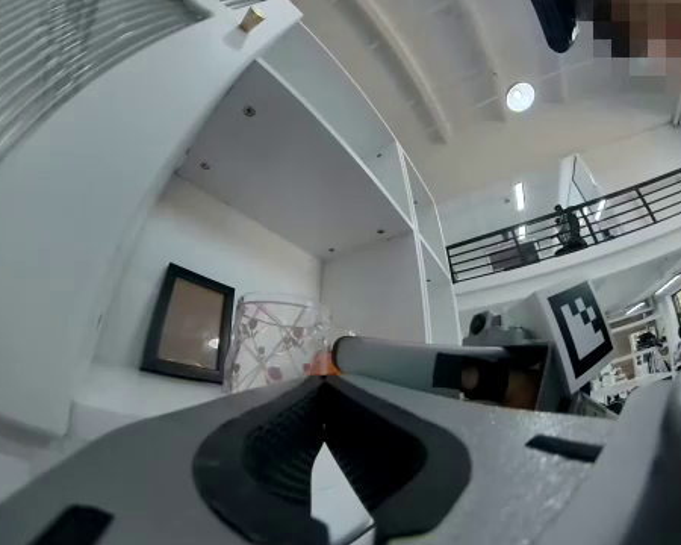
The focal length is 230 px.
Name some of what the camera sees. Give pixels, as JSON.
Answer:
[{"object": "cup", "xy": [277, 342]}]

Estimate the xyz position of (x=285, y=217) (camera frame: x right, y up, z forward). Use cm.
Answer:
(-10.5, 10.7, 42.3)

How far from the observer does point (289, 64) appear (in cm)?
39.8

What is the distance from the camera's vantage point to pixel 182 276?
0.941 feet

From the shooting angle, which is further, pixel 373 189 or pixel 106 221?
pixel 373 189

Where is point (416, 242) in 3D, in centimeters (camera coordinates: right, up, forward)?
(15.4, 5.9, 45.1)

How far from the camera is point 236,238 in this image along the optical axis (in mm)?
393

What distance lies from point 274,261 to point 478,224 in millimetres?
5211

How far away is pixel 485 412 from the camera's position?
67mm

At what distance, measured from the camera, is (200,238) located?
1.097 ft

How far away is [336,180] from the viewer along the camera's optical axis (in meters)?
0.343

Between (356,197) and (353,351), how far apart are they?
11.51 inches

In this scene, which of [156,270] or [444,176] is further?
[444,176]

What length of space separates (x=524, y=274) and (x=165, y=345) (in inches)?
175.71

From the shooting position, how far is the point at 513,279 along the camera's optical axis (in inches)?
132.92

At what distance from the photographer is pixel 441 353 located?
4.84 inches

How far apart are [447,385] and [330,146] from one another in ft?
0.975

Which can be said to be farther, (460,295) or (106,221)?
(460,295)
